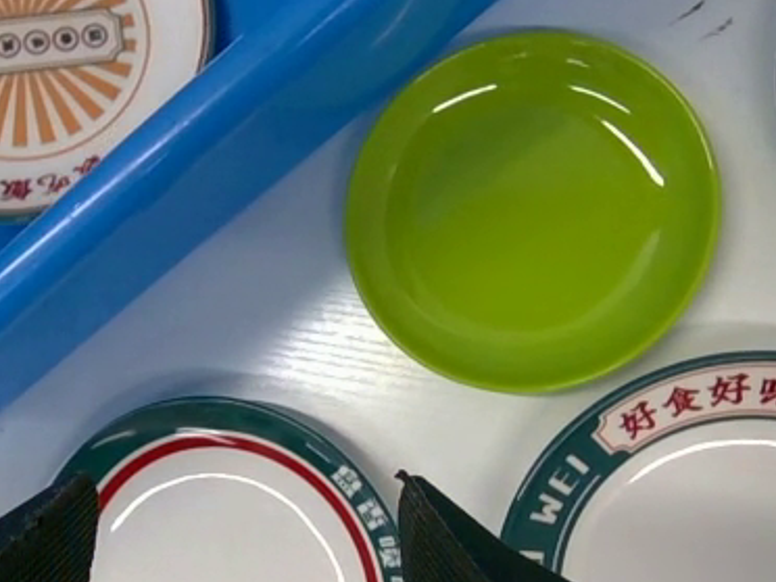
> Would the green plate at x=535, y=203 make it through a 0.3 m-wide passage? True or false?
true
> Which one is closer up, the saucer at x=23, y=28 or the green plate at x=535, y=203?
green plate
